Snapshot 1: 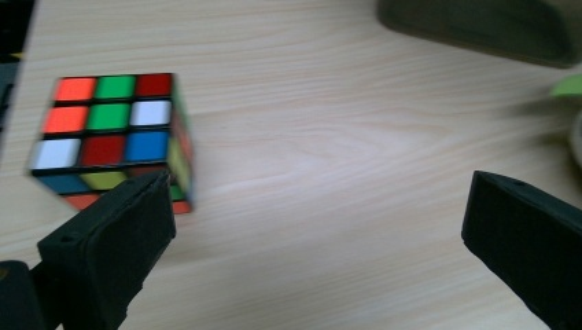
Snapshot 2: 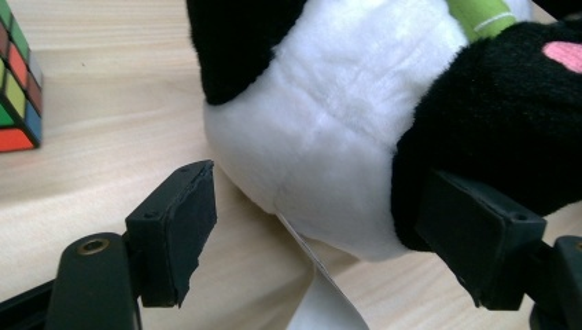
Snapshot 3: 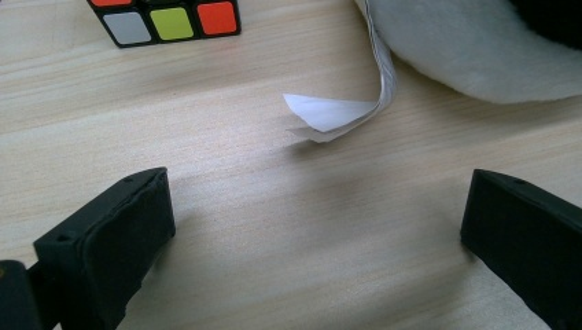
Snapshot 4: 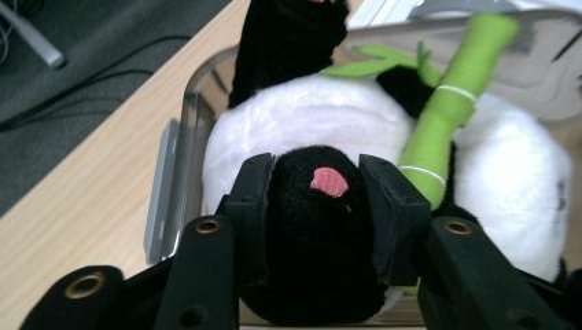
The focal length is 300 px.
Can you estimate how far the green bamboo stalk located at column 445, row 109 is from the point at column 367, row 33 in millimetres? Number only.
74

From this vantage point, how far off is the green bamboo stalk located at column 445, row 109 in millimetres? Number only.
133

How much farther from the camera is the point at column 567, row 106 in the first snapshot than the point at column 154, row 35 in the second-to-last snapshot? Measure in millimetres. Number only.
123

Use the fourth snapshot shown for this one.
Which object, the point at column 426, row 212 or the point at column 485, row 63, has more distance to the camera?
point at column 485, row 63

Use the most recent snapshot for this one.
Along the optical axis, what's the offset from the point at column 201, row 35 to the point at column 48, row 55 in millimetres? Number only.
937

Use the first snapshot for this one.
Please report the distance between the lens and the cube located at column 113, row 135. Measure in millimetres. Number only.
131

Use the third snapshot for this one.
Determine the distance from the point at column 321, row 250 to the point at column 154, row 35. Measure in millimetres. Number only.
113

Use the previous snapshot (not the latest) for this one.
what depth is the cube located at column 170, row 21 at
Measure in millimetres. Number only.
123

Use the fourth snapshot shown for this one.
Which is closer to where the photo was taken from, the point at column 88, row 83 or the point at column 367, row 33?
point at column 367, row 33

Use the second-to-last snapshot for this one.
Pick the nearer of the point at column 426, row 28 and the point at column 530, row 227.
point at column 530, row 227

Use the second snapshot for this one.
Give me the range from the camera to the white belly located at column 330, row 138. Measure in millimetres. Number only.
98

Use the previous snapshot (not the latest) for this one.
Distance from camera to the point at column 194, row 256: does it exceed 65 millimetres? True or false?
True

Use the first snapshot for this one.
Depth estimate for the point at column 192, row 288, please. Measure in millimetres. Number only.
155

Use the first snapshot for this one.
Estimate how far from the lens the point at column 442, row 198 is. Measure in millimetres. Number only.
194

